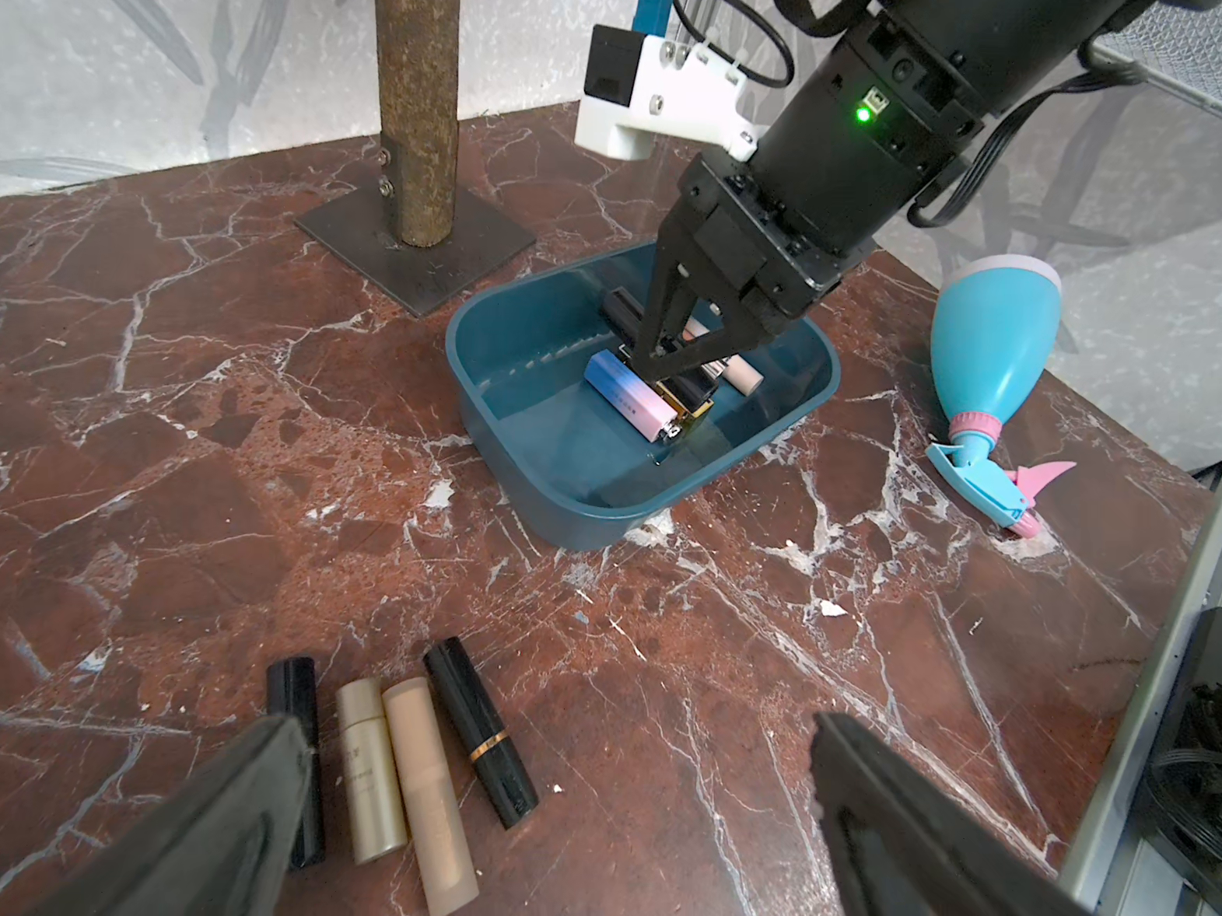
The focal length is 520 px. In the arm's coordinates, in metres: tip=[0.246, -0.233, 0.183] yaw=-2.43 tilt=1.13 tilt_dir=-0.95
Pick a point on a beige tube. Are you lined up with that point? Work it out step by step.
Beige tube: pixel (429, 790)
Where the gripper would land, going straight down: (482, 821)
Gap right in the picture ≈ -0.024 m
Gap up in the picture ≈ 0.009 m
Picture right, in the arm's axes = (cos(yaw), sin(yaw)) = (cos(-2.43), sin(-2.43)) = (-0.757, -0.653)
Picture up, in the arm's axes = (-sin(yaw), cos(yaw)) = (0.653, -0.757)
Move = gap right × picture right + gap up × picture up = -0.024 × (-0.757, -0.653) + 0.009 × (0.653, -0.757) = (0.024, 0.009) m
New position = tip + move = (0.246, -0.233) + (0.024, 0.009) = (0.270, -0.224) m
Length of the move = √(0.024² + 0.009²) = 0.026 m
Lined up (within 0.02 m)? 0.026 ≥ 0.02, so no
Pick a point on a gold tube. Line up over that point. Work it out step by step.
Gold tube: pixel (369, 767)
Where the gripper would land, going straight down: (482, 821)
Gap right in the picture ≈ -0.050 m
Gap up in the picture ≈ 0.015 m
Picture right, in the arm's axes = (cos(yaw), sin(yaw)) = (cos(-2.43), sin(-2.43)) = (-0.757, -0.653)
Picture up, in the arm's axes = (-sin(yaw), cos(yaw)) = (0.653, -0.757)
Move = gap right × picture right + gap up × picture up = -0.050 × (-0.757, -0.653) + 0.015 × (0.653, -0.757) = (0.048, 0.021) m
New position = tip + move = (0.246, -0.233) + (0.048, 0.021) = (0.294, -0.212) m
Length of the move = √(0.048² + 0.021²) = 0.052 m
Lined up to begin with (within 0.02 m)? 0.052 ≥ 0.02, so no
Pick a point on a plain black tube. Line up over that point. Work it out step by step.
Plain black tube: pixel (295, 693)
Where the gripper would land, going straight down: (482, 821)
Gap right in the picture ≈ -0.087 m
Gap up in the picture ≈ 0.042 m
Picture right, in the arm's axes = (cos(yaw), sin(yaw)) = (cos(-2.43), sin(-2.43)) = (-0.757, -0.653)
Picture up, in the arm's axes = (-sin(yaw), cos(yaw)) = (0.653, -0.757)
Move = gap right × picture right + gap up × picture up = -0.087 × (-0.757, -0.653) + 0.042 × (0.653, -0.757) = (0.093, 0.025) m
New position = tip + move = (0.246, -0.233) + (0.093, 0.025) = (0.339, -0.208) m
Length of the move = √(0.093² + 0.025²) = 0.096 m
Lined up to begin with (within 0.02 m)? 0.096 ≥ 0.02, so no
